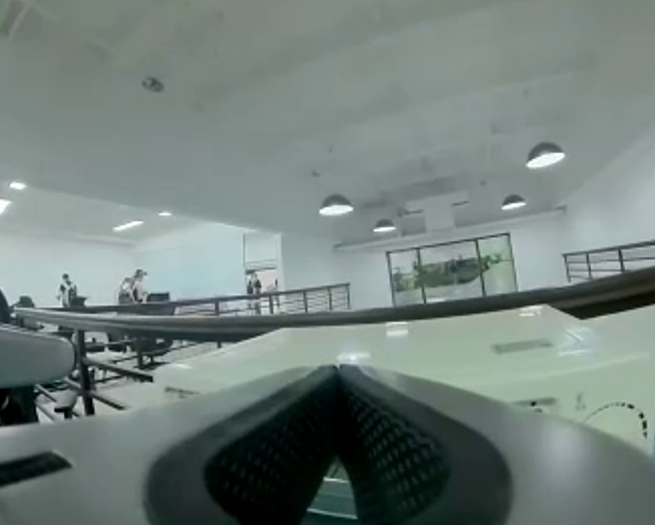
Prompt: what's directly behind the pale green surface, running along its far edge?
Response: a dark railing

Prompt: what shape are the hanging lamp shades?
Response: They're dome-shaped, like upside-down bowls.

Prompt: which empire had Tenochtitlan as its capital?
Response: Tenochtitlan was the capital of the Aztec Empire.

Prompt: how far is the spot at (322,17) from the spot at (505,165) in real life
Response: 14 feet

Prompt: Any idea how far the spot located at (503,363) is from the spot at (197,332)?
Response: 3 feet

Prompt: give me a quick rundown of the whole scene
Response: It's a wide-angle view of a bright white room, with two gripper fingers with dark textured pads in the foreground over a pale green surface. A dark railing runs behind that, with a few people further back on the left. Lamps hang from the ceiling and there's a large framed window or glass panel on the far wall.

Prompt: Find the distance between the spot at (505,165) and the camera.
Response: 16 feet

Prompt: checking depth order, the spot at (322,17) or the spot located at (503,363) nearer the camera?
Response: The spot located at (503,363)

